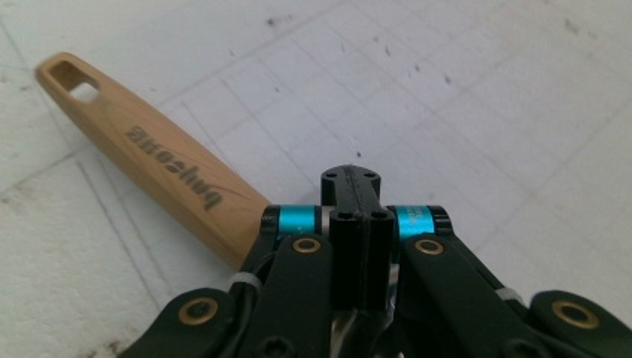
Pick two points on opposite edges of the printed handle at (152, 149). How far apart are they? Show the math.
True size ≈ 2.4 cm
Endpoints: (129, 177), (173, 124)
Size in pixels = √((173 − 129)² + (177 − 124)²) = 69 px
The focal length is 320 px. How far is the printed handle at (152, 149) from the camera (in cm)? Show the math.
Depth = focal length × true size / size in pixels = 320 × 2.4 / 69 = 11.1 cm
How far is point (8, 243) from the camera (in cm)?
11.7
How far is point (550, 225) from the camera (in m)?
0.115
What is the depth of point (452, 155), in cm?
12.9
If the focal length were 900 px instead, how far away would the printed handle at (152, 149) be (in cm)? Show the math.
Depth = focal length × true size / size in pixels = 900 × 2.4 / 69 = 31.3 cm
